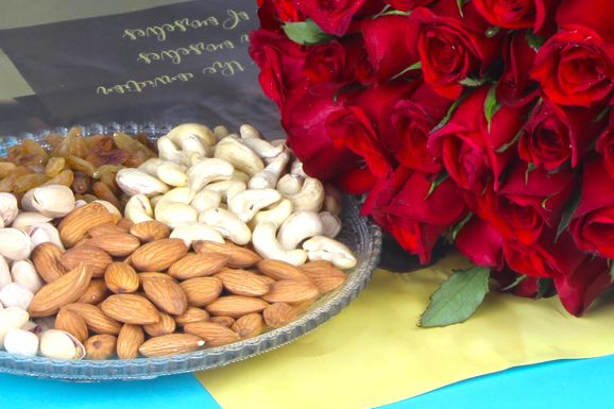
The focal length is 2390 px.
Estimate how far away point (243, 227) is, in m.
0.987
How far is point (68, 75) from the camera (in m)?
1.183
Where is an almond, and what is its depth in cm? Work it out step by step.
Location: (170, 345)
Opposite edges: (140, 348), (204, 341)
Size in the image = sqrt((204 - 140)^2 + (348 - 341)^2) = 64 px
Actual size ≈ 2.5 cm
Distance = focal length * actual size / size in the image = 2390 * 2.5 / 64 = 93.4 cm
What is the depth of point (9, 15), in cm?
125.5
